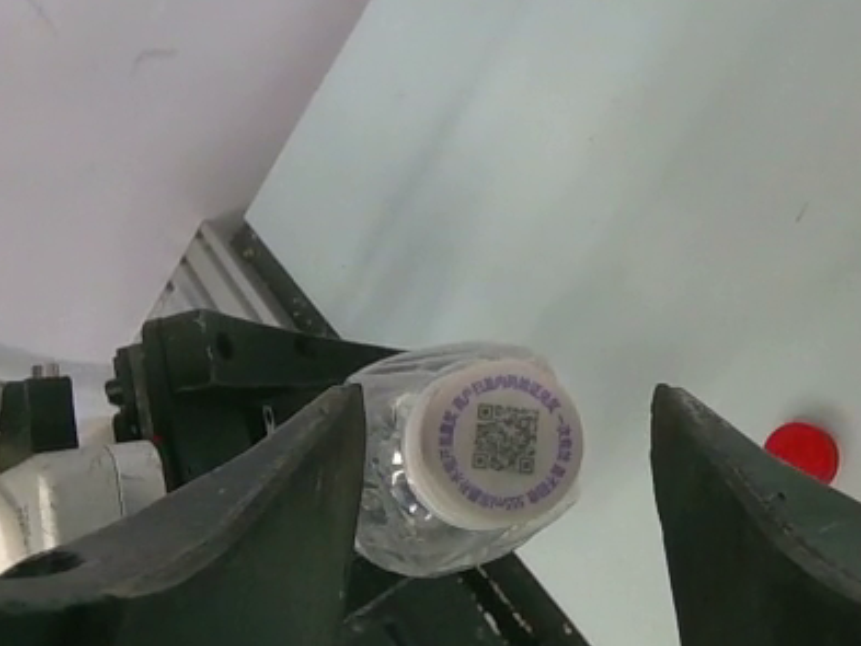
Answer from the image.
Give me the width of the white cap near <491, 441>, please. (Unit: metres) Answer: Around 0.03 metres across.
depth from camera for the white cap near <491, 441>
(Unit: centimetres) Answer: Approximately 15 centimetres.
